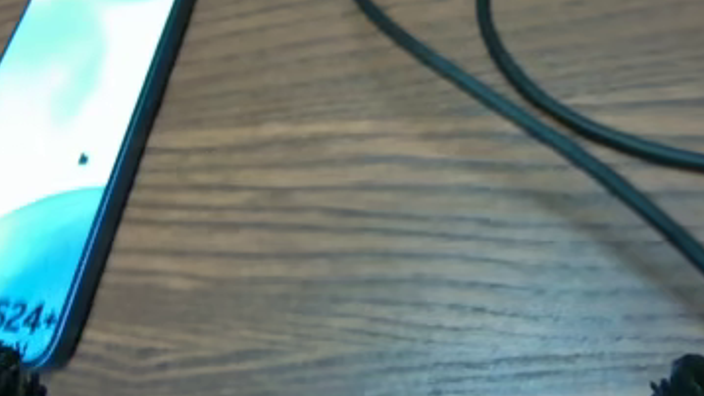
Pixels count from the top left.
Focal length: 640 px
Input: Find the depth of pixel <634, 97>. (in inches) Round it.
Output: The camera sees pixel <634, 97> at a depth of 7 inches.
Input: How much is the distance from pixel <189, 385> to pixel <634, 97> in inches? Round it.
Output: A straight line from pixel <189, 385> to pixel <634, 97> would be 6 inches long.
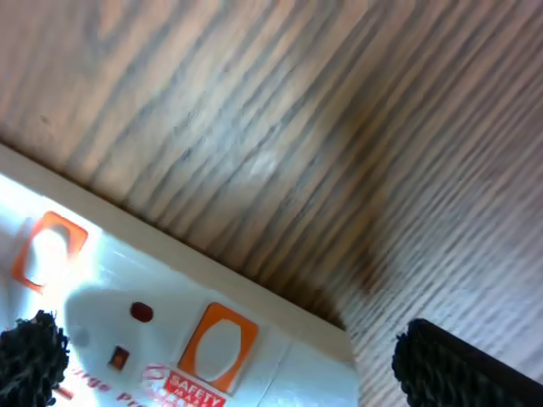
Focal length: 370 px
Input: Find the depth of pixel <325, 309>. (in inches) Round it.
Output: The camera sees pixel <325, 309> at a depth of 5 inches.
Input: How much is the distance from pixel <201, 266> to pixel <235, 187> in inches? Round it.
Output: A straight line from pixel <201, 266> to pixel <235, 187> would be 1 inch long.
